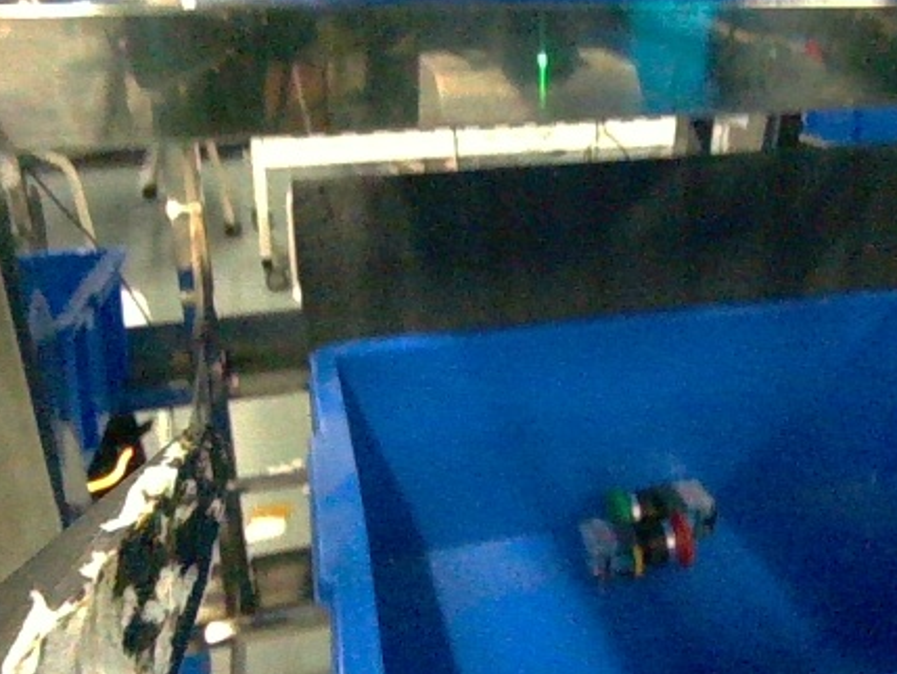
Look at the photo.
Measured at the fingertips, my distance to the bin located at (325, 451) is 353mm.
